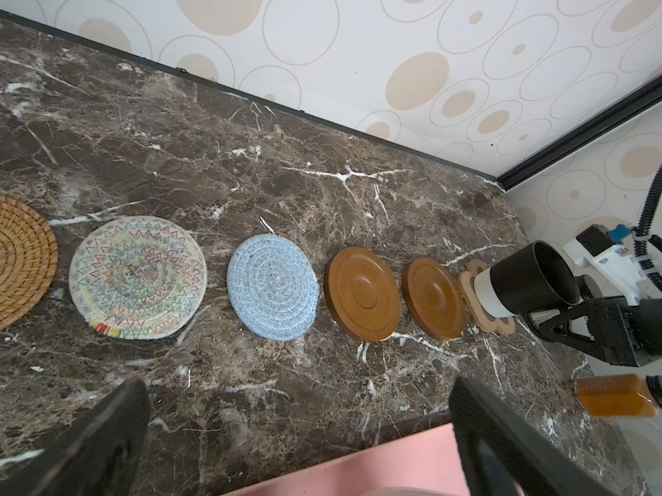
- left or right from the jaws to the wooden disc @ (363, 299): Right
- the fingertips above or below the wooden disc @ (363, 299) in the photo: Below
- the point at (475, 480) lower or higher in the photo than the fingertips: Lower
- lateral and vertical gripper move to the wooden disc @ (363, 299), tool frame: Right: 3.1 in; down: 6.1 in
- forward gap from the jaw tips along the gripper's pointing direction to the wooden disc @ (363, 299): 9.1 in
